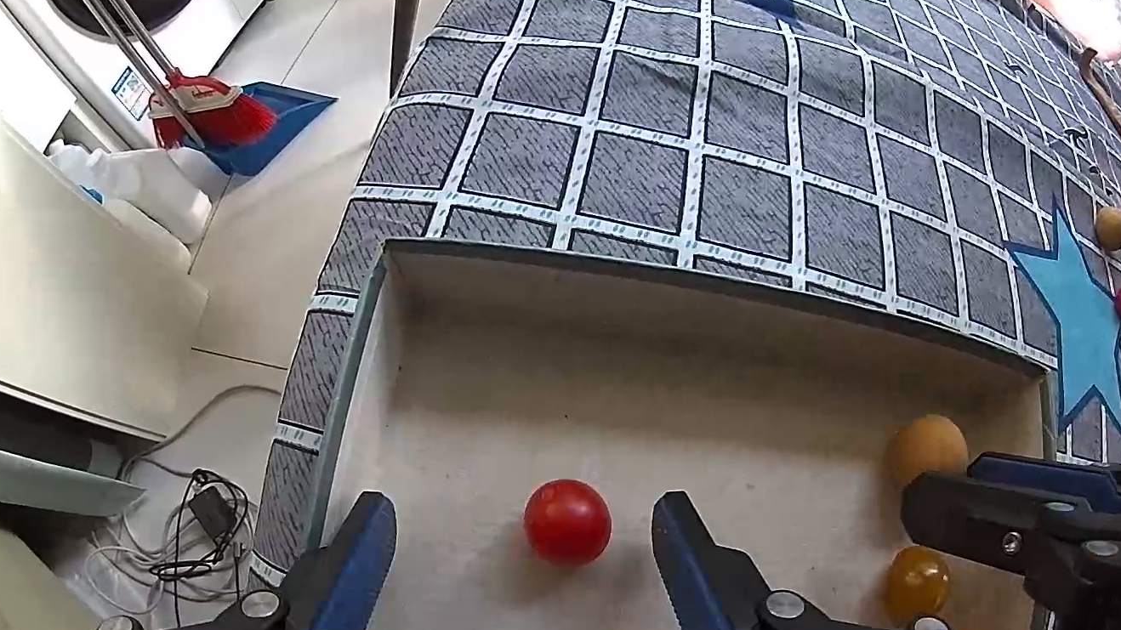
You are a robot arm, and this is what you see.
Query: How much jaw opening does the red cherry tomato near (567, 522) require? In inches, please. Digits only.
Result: 0.8
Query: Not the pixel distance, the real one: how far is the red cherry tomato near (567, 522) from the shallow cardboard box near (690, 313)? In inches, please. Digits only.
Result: 2.4
